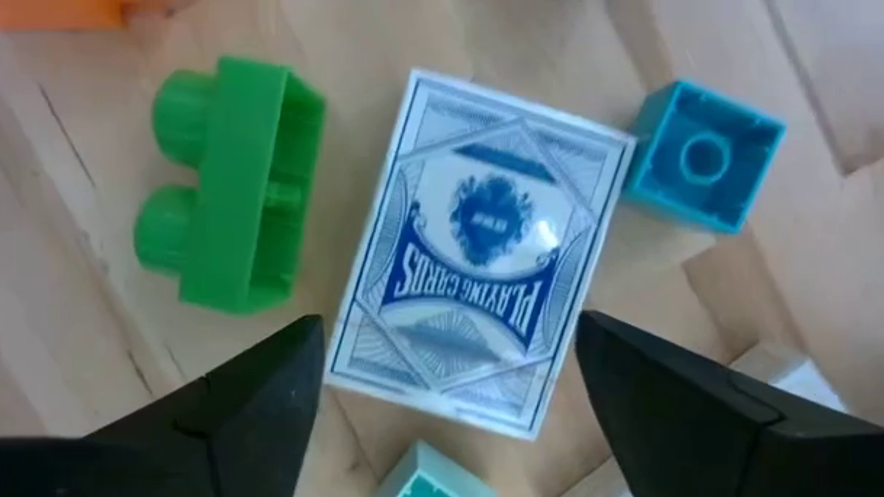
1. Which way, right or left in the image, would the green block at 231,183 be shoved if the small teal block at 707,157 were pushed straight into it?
left
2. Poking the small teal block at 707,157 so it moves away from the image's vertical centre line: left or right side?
left
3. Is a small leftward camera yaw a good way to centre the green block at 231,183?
yes
